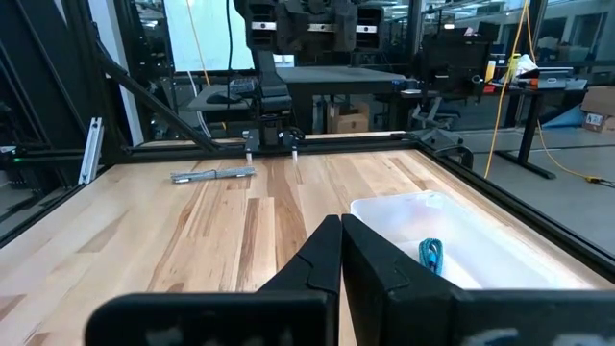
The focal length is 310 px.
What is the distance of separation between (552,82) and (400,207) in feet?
9.363

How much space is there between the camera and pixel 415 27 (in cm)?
335.7

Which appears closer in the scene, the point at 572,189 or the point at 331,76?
the point at 331,76

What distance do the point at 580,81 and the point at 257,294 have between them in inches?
131.45

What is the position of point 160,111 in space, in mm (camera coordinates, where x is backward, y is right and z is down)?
(-675, -333, -135)

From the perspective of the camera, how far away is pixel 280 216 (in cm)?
48.1

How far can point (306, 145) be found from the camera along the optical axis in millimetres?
771

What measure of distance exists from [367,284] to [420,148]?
0.756 metres

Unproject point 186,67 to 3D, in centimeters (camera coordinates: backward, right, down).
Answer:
(-275.4, -112.7, -93.9)

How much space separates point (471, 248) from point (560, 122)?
14.680 feet

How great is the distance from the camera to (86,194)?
1.802ft

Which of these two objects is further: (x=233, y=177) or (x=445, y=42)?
(x=445, y=42)

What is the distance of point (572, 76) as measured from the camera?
2.549 m

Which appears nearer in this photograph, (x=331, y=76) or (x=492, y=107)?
(x=331, y=76)

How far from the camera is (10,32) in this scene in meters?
2.152

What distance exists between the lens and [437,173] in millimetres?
635

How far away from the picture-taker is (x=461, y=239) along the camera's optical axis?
394mm

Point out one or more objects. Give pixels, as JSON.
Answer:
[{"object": "teal cable", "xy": [430, 255]}]
